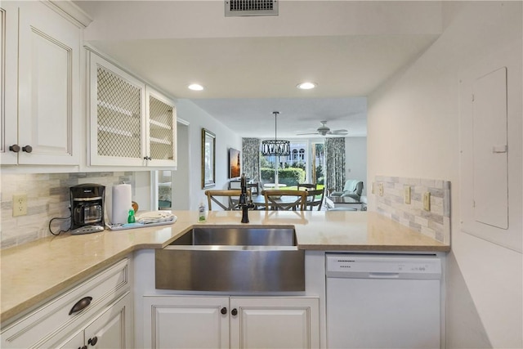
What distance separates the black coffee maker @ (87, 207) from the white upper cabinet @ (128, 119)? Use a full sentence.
The vector from the black coffee maker @ (87, 207) to the white upper cabinet @ (128, 119) has a length of 2.0 feet.

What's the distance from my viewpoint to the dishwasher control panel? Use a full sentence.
The camera sees the dishwasher control panel at a depth of 5.4 feet.

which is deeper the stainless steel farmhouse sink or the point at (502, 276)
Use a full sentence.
Checking the stainless steel farmhouse sink against the point at (502, 276), the farther from the camera turns out to be the stainless steel farmhouse sink.

